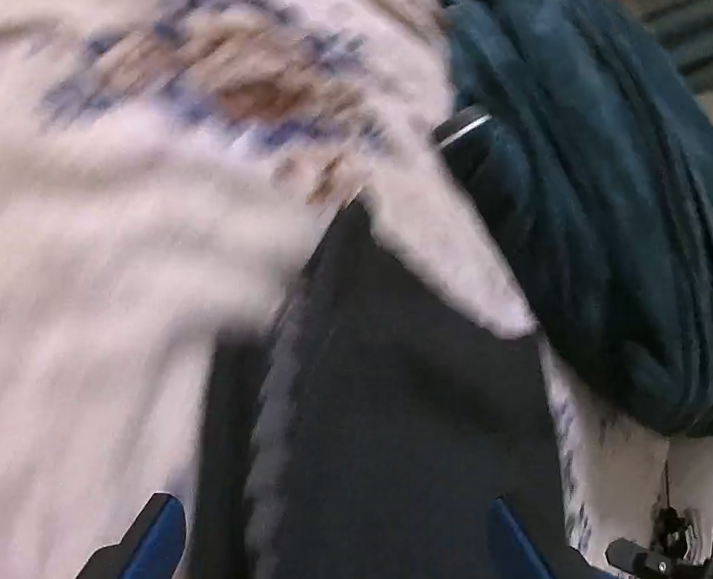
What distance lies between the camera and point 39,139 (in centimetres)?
15.8

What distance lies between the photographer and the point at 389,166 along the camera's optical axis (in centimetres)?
32.3

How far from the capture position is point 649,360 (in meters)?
0.374

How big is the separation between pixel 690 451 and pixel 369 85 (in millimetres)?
954

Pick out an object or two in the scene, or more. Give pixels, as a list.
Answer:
- dark navy garment (391,539)

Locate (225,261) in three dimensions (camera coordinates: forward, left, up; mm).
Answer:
(206, 58, 14)

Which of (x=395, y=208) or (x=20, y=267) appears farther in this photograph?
(x=395, y=208)

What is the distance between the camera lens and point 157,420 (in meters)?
0.160

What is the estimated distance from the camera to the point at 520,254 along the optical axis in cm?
39.6

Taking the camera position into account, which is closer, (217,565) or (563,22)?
(217,565)

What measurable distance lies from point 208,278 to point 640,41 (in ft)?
2.564

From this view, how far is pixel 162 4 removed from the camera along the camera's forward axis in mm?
227

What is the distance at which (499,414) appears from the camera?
0.263 metres

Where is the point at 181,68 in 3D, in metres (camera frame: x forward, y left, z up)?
(0.225, 0.092, 0.125)

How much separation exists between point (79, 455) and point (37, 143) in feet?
0.420

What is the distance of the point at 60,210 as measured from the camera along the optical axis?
15.8 centimetres

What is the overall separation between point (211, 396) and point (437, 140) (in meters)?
0.292

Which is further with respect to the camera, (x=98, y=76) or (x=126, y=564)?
(x=98, y=76)
